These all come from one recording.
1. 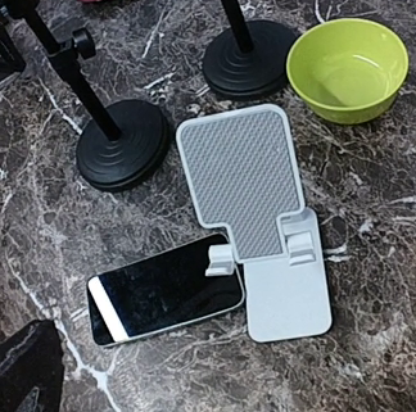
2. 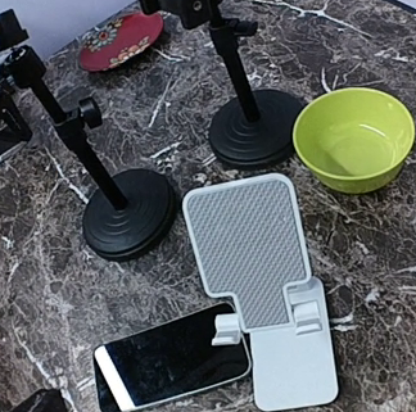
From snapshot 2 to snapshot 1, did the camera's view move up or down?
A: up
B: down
B
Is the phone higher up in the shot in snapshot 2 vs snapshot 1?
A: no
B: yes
A
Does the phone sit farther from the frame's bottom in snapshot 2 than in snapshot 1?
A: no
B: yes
A
